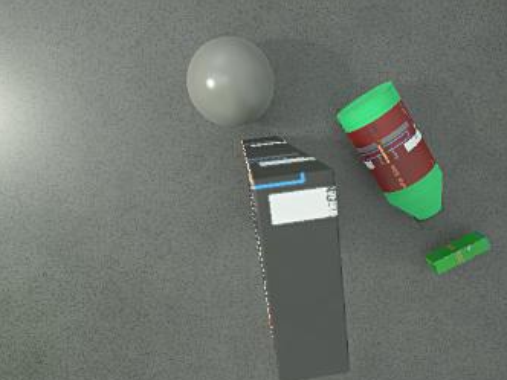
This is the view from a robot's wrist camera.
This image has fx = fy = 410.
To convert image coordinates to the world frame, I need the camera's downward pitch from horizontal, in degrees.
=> 79 deg.
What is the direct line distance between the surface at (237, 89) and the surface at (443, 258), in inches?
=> 10 in.
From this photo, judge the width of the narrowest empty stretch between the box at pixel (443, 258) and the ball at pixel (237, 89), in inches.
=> 9 in.
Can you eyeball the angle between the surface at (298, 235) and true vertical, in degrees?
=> 90 deg.
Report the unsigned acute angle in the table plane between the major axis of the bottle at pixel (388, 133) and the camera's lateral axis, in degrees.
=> 55 deg.
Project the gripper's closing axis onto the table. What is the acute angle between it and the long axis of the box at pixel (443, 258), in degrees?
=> 26 deg.
